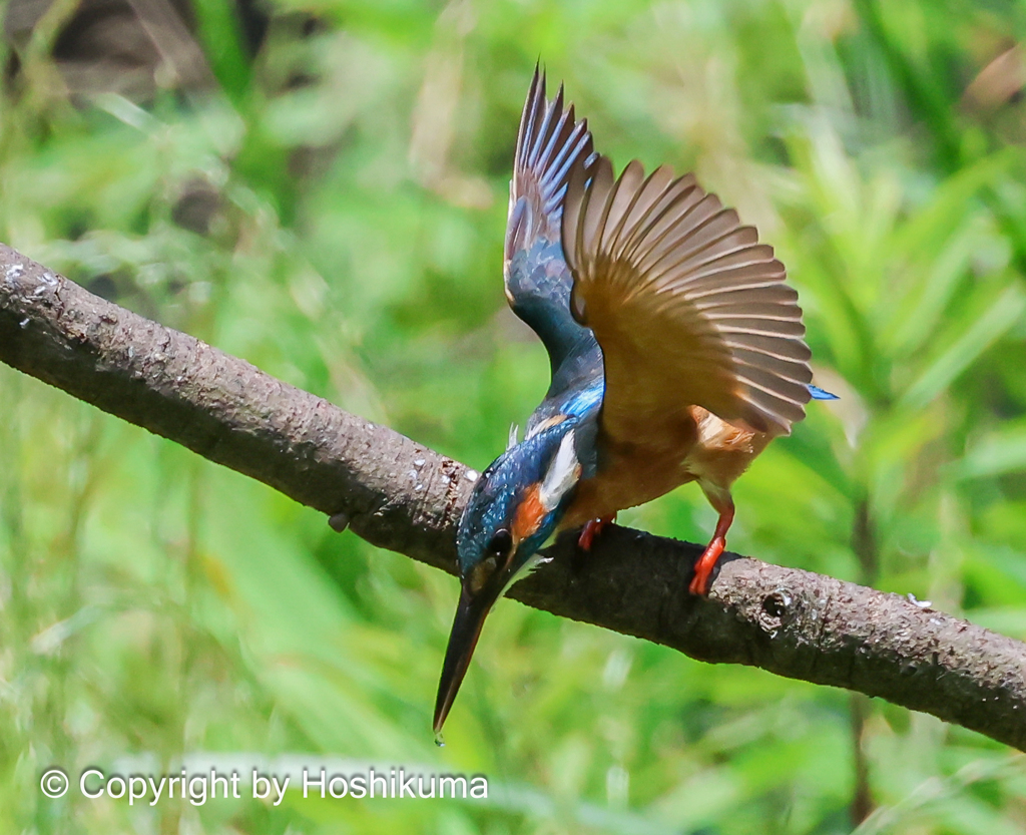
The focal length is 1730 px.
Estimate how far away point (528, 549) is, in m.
0.401
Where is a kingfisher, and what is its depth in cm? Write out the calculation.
Location: (624, 361)
Endpoints: (439, 731), (670, 170)
Span in the image = sqrt((670 - 439)^2 + (731 - 170)^2) = 607 px
Actual span ≈ 14.0 cm
Depth = focal length * actual span / span in the image = 1730 * 14.0 / 607 = 39.9 cm
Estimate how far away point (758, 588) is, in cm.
39.8
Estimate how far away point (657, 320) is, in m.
0.386
